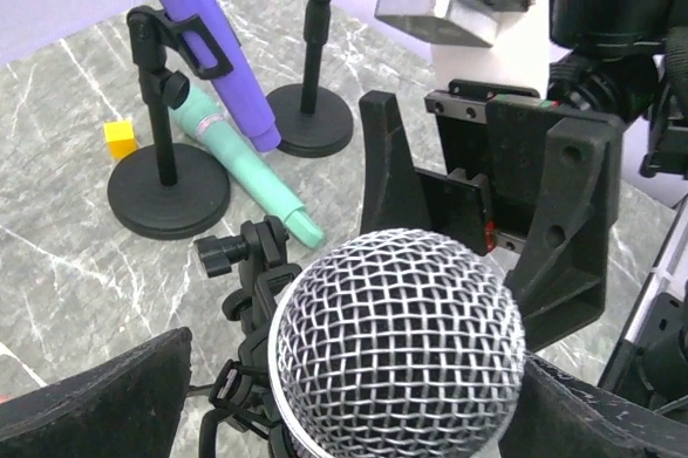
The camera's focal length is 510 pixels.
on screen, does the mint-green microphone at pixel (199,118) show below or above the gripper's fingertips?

above

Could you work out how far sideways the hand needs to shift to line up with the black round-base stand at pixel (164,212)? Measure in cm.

left by 17.8 cm

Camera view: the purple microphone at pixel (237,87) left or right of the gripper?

left

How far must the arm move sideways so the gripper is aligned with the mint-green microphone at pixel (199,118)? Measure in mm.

left by 160 mm

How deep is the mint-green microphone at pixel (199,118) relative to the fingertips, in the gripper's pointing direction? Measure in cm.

~37.3 cm

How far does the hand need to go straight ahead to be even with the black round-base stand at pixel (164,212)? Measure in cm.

~26.7 cm

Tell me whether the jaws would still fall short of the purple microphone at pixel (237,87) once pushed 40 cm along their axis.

no

